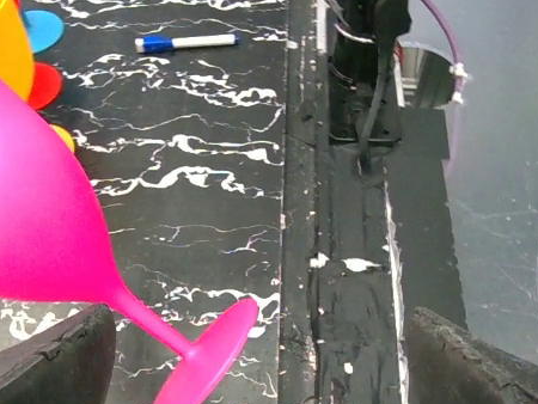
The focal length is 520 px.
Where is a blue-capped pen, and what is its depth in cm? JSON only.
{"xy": [151, 44], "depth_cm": 56.0}
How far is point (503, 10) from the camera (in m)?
0.600
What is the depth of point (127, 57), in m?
0.564
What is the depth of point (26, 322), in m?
0.414
